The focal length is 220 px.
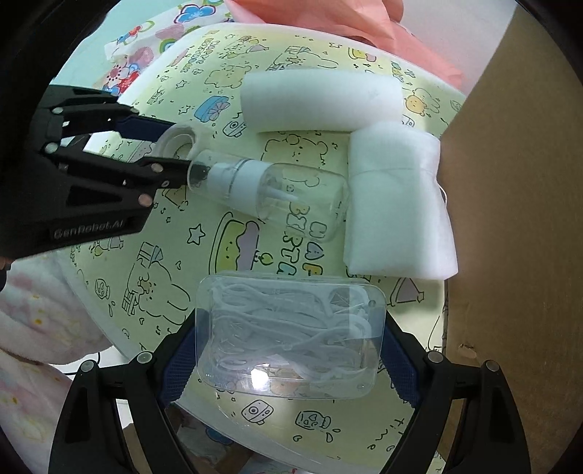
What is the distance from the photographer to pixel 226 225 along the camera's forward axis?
15.6 centimetres

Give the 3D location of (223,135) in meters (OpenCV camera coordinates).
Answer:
(-0.055, -0.094, 0.169)

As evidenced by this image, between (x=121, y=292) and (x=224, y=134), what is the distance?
16.6cm

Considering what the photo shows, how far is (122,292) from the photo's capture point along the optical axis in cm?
15.5

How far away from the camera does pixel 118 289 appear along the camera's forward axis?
0.156m

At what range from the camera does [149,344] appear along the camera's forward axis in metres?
0.145

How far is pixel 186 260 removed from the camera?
0.510 ft

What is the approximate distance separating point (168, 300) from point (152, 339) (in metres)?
0.039

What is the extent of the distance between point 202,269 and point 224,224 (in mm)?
36

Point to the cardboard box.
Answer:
(517,218)

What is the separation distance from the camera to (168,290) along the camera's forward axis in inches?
6.00

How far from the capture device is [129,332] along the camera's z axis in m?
0.147

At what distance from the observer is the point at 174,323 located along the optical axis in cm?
14.8

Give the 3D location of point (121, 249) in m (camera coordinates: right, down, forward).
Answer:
(-0.152, 0.004, 0.163)
